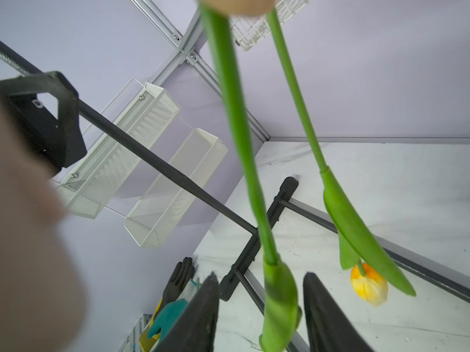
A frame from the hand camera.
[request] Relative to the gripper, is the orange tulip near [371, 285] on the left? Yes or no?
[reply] no
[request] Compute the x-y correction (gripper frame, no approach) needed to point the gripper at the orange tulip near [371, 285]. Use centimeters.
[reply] Move the gripper 10.4 centimeters to the right and 8.3 centimeters down.
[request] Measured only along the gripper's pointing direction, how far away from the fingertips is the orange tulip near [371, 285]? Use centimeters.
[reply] 5.9 centimeters ahead.
